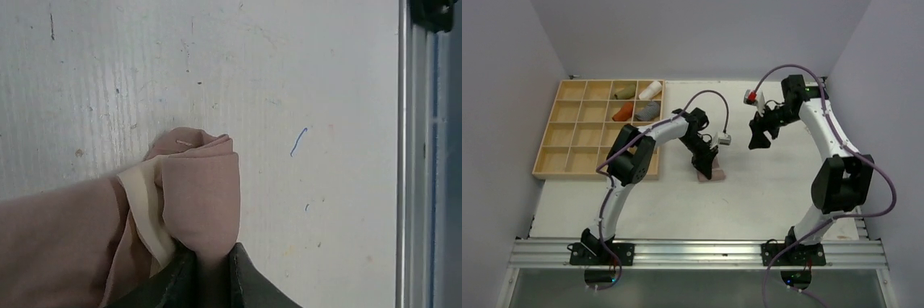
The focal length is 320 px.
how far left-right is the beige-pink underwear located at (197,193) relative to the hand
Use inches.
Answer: Left by 0.2 inches
